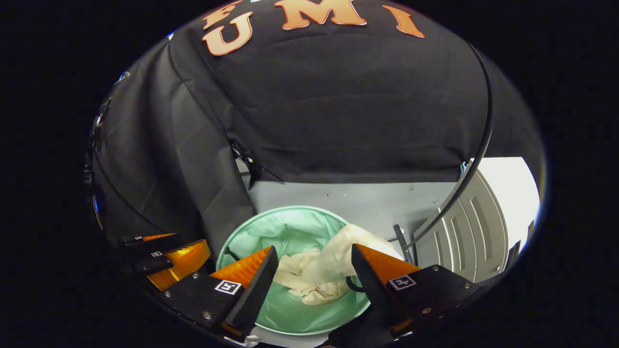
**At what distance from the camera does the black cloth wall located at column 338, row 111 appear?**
73.5 centimetres.

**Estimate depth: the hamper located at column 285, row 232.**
44.9 centimetres.

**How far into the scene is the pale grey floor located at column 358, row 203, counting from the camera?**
93.0 centimetres.

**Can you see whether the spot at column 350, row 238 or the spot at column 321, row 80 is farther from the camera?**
The spot at column 321, row 80.

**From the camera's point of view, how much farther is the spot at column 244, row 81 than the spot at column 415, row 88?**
11.2 centimetres.

